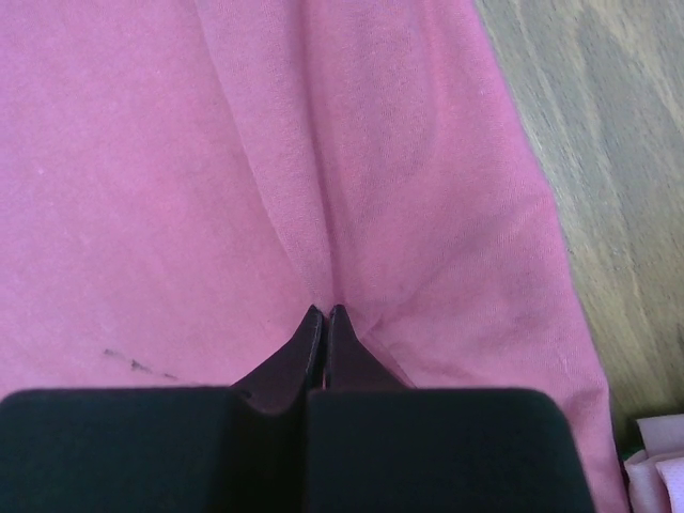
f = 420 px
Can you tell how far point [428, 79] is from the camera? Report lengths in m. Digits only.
0.148

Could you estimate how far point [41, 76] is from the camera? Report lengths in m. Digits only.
0.155

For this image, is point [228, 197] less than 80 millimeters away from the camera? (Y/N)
N

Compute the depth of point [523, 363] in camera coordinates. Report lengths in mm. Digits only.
171

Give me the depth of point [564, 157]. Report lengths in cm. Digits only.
15.6

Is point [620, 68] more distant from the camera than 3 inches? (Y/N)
Y

